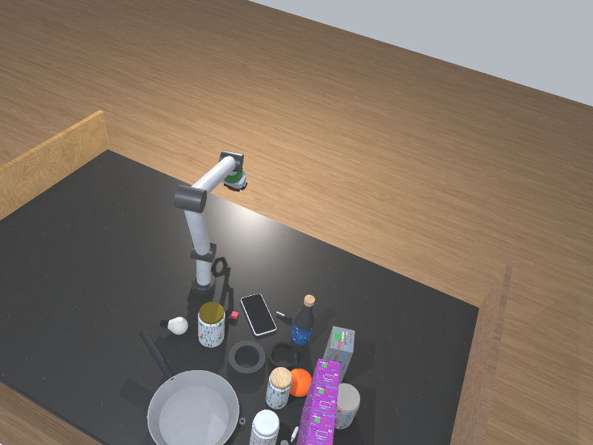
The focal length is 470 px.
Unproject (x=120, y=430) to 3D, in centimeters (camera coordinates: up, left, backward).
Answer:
(-54.9, 46.4, -123.4)

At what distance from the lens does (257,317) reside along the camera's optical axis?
153.9 cm

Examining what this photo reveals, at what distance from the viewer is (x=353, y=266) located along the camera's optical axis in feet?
5.809

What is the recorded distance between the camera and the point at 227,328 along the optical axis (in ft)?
4.932

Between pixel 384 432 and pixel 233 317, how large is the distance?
0.574 metres

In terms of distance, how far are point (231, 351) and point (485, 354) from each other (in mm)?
744

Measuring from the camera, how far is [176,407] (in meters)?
1.293

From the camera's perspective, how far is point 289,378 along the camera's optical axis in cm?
126.2

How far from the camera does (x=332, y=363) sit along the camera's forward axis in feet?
3.689

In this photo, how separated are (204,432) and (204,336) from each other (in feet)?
0.877

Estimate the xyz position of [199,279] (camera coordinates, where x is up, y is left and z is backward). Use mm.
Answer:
(-191, 324, -1556)

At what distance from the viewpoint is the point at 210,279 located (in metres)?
1.588

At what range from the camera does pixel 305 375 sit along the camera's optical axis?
134.1cm

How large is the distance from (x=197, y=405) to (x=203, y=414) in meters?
0.031

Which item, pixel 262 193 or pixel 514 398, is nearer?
pixel 514 398

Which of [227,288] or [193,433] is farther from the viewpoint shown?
[227,288]

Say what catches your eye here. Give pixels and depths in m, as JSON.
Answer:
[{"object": "jar", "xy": [346, 405], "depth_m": 1.243}]

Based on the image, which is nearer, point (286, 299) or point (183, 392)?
point (183, 392)
